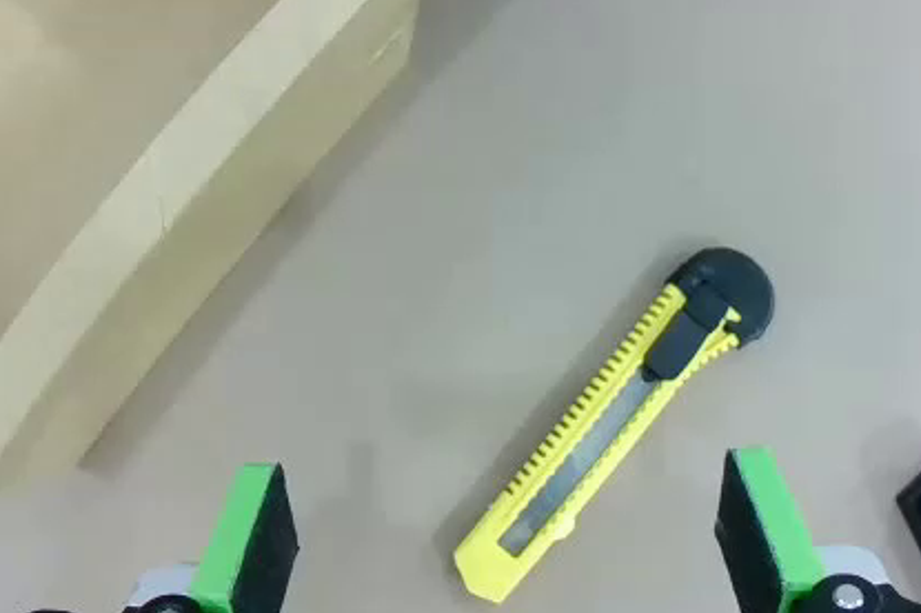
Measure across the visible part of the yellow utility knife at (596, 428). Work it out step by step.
True size ≈ 14.5 cm
Edge pixels: (459, 570), (755, 264)
Apparent size = √((755 − 459)² + (570 − 264)²) = 426 px
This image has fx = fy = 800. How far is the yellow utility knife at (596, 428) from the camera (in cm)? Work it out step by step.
Distance from the camera = focal length × true size / apparent size = 800 × 14.5 / 426 = 27.2 cm
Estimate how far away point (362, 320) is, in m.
0.260
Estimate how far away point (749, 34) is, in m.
0.298
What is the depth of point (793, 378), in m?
0.279
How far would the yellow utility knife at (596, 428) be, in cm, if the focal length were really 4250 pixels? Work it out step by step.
Distance from the camera = focal length × true size / apparent size = 4250 × 14.5 / 426 = 144.7 cm
